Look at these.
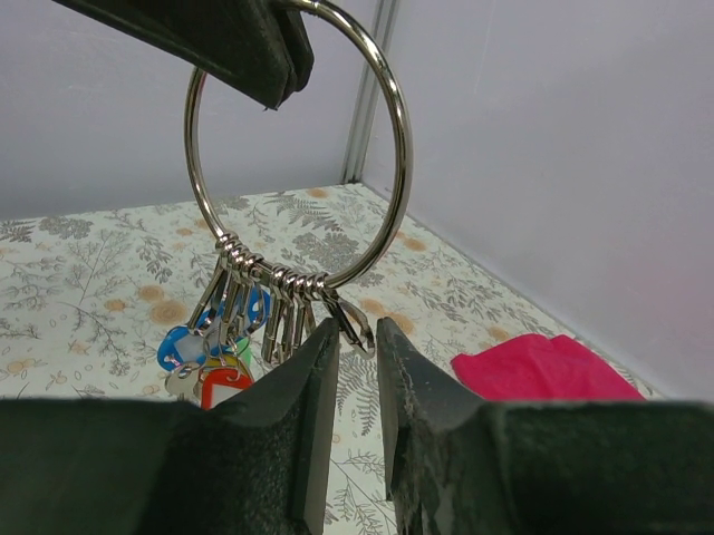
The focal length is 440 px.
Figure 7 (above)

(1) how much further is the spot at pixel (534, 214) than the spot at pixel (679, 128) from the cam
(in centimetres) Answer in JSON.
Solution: {"value_cm": 16.1}
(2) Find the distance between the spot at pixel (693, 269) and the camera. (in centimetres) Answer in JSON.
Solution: {"value_cm": 51.6}
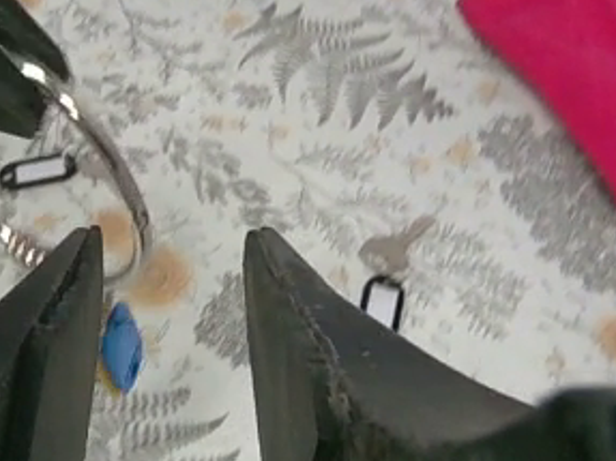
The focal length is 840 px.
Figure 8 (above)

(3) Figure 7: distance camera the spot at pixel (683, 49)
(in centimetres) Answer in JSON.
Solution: {"value_cm": 47.9}
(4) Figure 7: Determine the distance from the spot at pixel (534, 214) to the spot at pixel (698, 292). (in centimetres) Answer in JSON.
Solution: {"value_cm": 22.9}
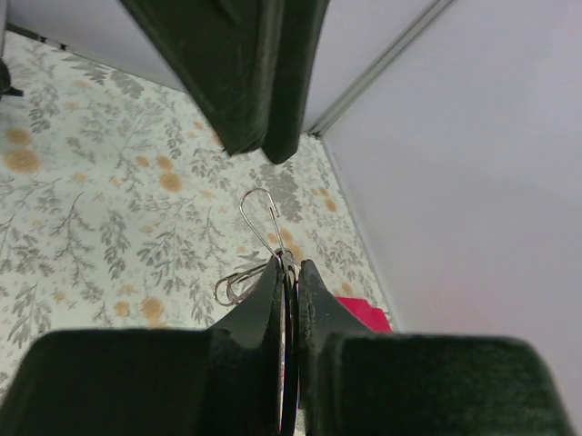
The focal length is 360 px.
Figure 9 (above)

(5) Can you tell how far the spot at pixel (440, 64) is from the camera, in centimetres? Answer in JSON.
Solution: {"value_cm": 79.1}
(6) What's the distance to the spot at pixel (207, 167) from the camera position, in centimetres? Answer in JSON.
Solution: {"value_cm": 67.0}
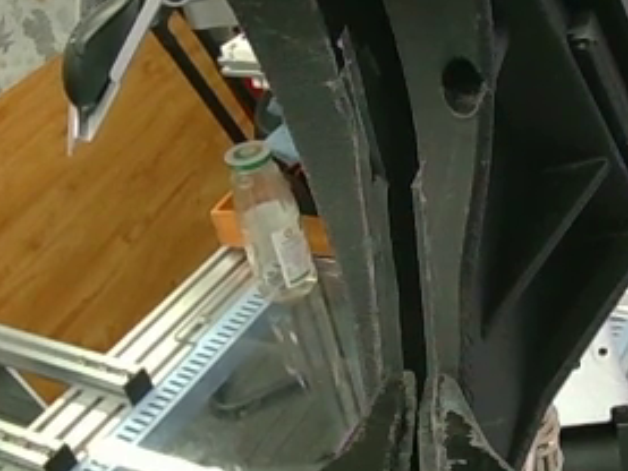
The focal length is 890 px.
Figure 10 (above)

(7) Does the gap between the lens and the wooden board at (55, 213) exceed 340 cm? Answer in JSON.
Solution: {"value": false}
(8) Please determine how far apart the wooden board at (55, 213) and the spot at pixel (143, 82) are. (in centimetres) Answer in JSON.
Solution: {"value_cm": 44.6}
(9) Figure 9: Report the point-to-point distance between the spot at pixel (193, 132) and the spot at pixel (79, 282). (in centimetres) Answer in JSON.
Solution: {"value_cm": 37.1}
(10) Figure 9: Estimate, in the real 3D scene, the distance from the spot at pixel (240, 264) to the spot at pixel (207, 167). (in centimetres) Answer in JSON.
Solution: {"value_cm": 20.2}
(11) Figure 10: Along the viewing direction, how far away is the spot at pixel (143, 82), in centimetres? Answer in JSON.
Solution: {"value_cm": 240.8}
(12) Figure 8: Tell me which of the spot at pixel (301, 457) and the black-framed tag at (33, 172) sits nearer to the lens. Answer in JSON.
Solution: {"value": "spot at pixel (301, 457)"}
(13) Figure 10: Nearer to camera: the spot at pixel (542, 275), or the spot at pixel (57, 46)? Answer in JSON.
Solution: {"value": "spot at pixel (542, 275)"}
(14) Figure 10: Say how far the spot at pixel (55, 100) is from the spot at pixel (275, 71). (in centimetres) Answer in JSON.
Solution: {"value_cm": 212.0}
